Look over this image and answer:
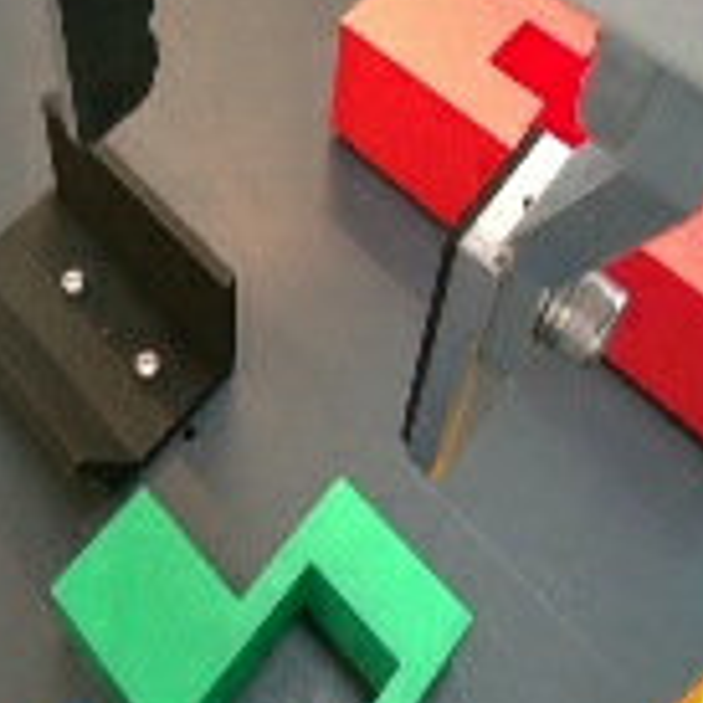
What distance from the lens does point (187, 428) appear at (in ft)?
1.11

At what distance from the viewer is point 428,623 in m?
0.28

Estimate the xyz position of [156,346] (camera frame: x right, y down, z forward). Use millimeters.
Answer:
(-86, -2, 347)

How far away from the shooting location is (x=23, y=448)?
1.055 ft

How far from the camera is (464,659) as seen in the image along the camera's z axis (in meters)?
0.31

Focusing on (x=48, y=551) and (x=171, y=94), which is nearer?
(x=48, y=551)

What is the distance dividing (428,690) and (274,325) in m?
0.14

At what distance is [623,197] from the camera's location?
101 millimetres

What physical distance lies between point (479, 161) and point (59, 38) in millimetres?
252

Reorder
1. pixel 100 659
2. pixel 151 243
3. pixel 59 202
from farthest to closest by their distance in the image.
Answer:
pixel 59 202 > pixel 151 243 > pixel 100 659

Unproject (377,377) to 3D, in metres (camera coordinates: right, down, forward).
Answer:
(0.010, 0.009, 0.364)

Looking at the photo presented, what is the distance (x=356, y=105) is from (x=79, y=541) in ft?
0.69

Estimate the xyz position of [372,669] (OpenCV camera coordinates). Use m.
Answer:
(0.007, 0.087, 0.293)

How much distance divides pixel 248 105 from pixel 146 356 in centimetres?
14.5

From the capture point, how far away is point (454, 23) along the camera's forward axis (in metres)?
0.40

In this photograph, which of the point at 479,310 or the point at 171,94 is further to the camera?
the point at 171,94

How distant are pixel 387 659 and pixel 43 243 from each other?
215 mm

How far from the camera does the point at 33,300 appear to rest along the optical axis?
1.144ft

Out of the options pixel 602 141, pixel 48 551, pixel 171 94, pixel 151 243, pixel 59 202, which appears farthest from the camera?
pixel 171 94

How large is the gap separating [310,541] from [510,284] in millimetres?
189

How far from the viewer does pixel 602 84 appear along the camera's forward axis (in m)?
0.10

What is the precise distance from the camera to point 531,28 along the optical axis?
0.41 m
